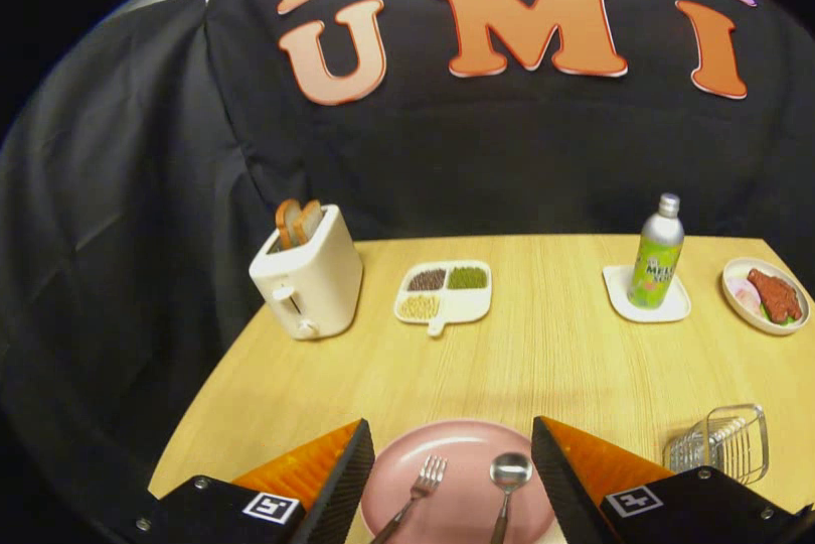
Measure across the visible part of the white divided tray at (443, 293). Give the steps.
Actual span ≈ 16.3 cm
Opposite edges: (396, 298), (491, 298)
Span in pixels = 491 - 396 = 95 px
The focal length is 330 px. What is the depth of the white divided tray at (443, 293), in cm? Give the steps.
Distance = focal length * actual span / span in pixels = 330 * 16.3 / 95 = 56.6 cm
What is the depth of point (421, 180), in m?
0.742
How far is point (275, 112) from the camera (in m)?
0.655
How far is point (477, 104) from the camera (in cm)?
57.3
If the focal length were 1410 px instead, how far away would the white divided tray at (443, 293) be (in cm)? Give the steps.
Distance = focal length * actual span / span in pixels = 1410 * 16.3 / 95 = 241.9 cm
